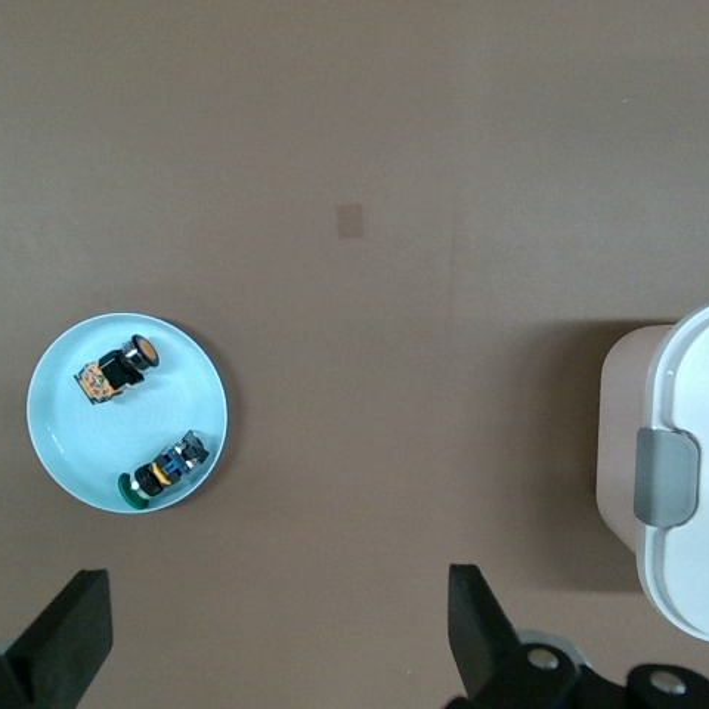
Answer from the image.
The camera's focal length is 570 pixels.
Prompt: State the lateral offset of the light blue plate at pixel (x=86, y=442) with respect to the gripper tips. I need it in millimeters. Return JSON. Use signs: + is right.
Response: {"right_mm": -212}

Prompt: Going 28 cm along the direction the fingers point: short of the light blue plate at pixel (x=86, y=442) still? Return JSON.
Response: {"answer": true}

